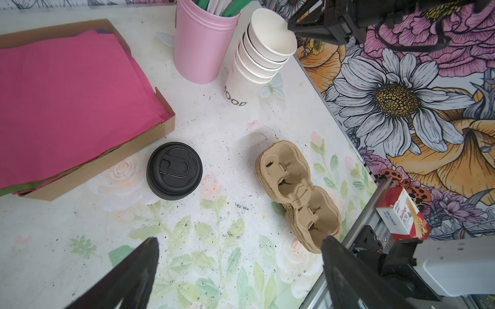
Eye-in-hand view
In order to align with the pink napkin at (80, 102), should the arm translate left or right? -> The side of the gripper that the pink napkin at (80, 102) is on is the left.
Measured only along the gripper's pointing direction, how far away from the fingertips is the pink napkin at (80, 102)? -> Moving straight along its axis, the tool tip reaches the level of the pink napkin at (80, 102) after 20.4 centimetres.
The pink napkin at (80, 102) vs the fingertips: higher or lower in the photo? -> The pink napkin at (80, 102) is higher in the photo.
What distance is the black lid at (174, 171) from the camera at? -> In this image, the depth of the black lid at (174, 171) is roughly 28.6 centimetres.
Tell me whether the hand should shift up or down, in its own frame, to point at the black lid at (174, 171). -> For pointing at the black lid at (174, 171), the required vertical shift in the gripper frame is down.
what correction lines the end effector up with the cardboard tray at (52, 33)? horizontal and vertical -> Relative to where the gripper currently aims, the cardboard tray at (52, 33) lies 29.8 centimetres to the left and 11.8 centimetres up.
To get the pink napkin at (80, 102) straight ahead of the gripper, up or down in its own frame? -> To aim directly at the pink napkin at (80, 102), the end effector must shift, in its own frame, up.
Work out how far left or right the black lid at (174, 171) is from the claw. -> The left/right displacement of the black lid at (174, 171) relative to the tool tip is 11.1 centimetres to the left.
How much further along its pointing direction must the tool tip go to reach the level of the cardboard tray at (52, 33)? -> In the pointing direction, the distance still to close between the jaws and the cardboard tray at (52, 33) is 25.8 centimetres.
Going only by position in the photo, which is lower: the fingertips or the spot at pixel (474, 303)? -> The spot at pixel (474, 303) is lower in the photo.
